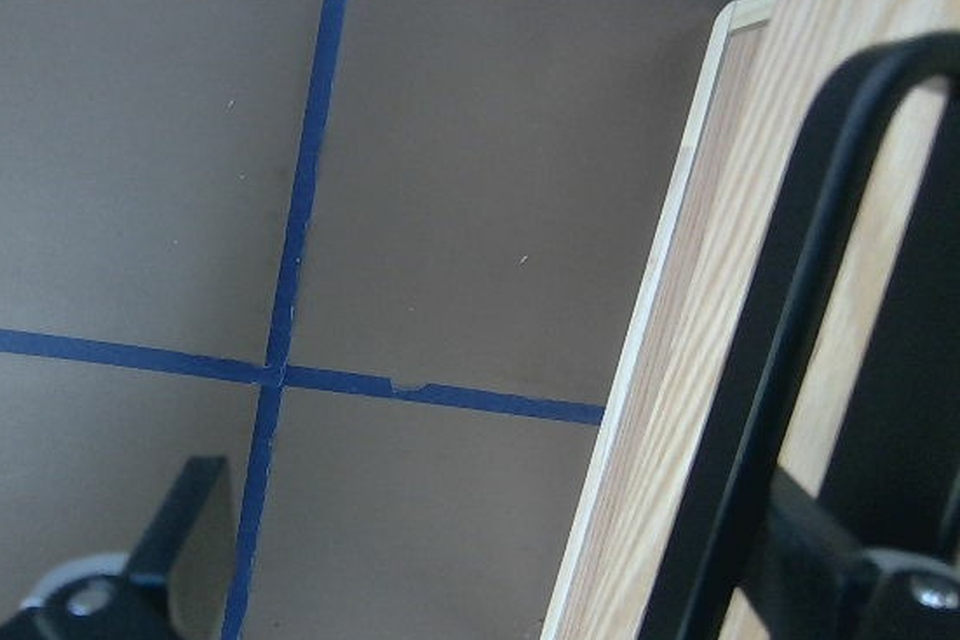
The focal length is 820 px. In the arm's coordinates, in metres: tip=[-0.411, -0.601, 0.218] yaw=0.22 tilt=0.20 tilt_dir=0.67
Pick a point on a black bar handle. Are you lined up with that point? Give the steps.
Black bar handle: at (769, 388)
Where the gripper would land: (368, 308)
Error right in the picture ≈ 0.036 m
Error up in the picture ≈ 0.026 m (measured in the arm's xy plane; from this camera angle, the point appears below the landing spot)
Picture right, in the arm's axes = (cos(yaw), sin(yaw)) = (cos(0.22), sin(0.22)) = (0.976, 0.218)
Picture up, in the arm's axes = (-sin(yaw), cos(yaw)) = (-0.218, 0.976)
Move = error right × picture right + error up × picture up = 0.036 × (0.976, 0.218) + 0.026 × (-0.218, 0.976) = (0.029, 0.033) m
New position = tip + move = (-0.411, -0.601) + (0.029, 0.033) = (-0.382, -0.568) m
Distance to move = √(0.029² + 0.033²) = 0.044 m
Lined up (within 0.02 m)? 0.044 ≥ 0.02, so no
